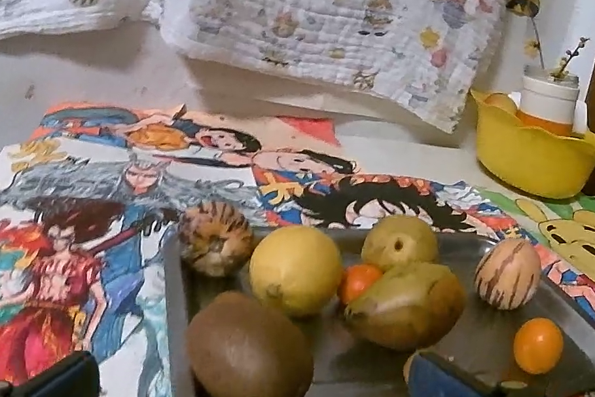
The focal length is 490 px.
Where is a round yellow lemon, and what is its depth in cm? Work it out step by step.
Position in the image: (294, 267)
Opposite edges: (256, 248), (336, 289)
Span in pixels = sqrt((336 - 256)^2 + (289 - 248)^2) = 90 px
Real span ≈ 5.4 cm
Distance = focal length * real span / span in pixels = 490 * 5.4 / 90 = 29.4 cm
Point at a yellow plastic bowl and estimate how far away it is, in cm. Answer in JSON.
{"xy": [535, 160], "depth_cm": 52.7}
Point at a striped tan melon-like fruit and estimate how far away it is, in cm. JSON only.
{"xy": [509, 273], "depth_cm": 31.4}
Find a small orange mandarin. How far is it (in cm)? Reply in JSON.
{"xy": [538, 340], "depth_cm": 25.6}
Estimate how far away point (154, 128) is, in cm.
56.2
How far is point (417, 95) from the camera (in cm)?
60.5
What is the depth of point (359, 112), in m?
0.64
